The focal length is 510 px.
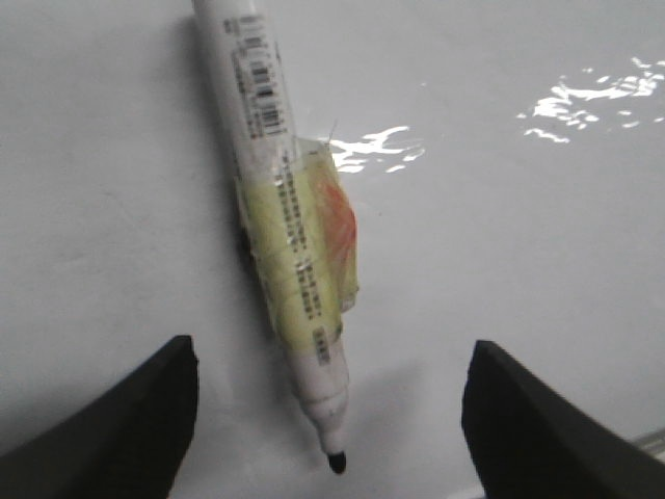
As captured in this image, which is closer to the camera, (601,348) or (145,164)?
(145,164)

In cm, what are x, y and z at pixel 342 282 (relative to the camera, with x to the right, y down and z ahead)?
(0.2, 1.5, 14.1)

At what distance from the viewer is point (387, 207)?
0.155 m

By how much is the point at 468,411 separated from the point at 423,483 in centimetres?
7.9

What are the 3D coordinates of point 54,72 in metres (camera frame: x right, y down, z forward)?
(-0.069, -0.039, 0.128)

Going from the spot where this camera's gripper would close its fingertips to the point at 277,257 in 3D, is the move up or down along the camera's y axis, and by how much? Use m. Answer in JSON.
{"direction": "up", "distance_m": 0.026}

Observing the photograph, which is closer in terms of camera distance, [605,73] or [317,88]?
[317,88]

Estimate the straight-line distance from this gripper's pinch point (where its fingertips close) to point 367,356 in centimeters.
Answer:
4.8

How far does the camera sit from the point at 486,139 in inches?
6.27

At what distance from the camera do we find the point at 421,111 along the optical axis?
15.2 cm

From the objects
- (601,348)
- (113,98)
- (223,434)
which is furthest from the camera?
(601,348)

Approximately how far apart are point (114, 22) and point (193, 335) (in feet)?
0.280

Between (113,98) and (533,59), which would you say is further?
(533,59)

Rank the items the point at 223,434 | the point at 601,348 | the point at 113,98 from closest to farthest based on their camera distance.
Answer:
1. the point at 113,98
2. the point at 223,434
3. the point at 601,348

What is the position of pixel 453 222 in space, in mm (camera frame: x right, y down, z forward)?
(38, -2, 161)

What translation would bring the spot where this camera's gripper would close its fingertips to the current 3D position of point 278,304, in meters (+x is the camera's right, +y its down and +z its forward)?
(-0.013, -0.015, 0.008)

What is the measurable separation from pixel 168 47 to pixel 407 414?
0.132 m

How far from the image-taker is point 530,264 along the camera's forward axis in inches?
6.73

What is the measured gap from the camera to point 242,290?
149 millimetres

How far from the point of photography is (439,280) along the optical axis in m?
0.164

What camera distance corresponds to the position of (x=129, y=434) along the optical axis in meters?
0.079

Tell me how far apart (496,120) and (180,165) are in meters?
0.095

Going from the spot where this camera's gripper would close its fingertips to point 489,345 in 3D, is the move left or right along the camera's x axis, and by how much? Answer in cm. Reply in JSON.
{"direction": "right", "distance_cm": 3.4}

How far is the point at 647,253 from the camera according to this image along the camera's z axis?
182mm

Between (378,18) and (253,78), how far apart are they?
0.171ft

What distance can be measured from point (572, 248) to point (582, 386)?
5.2 centimetres

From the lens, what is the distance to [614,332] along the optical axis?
185 mm
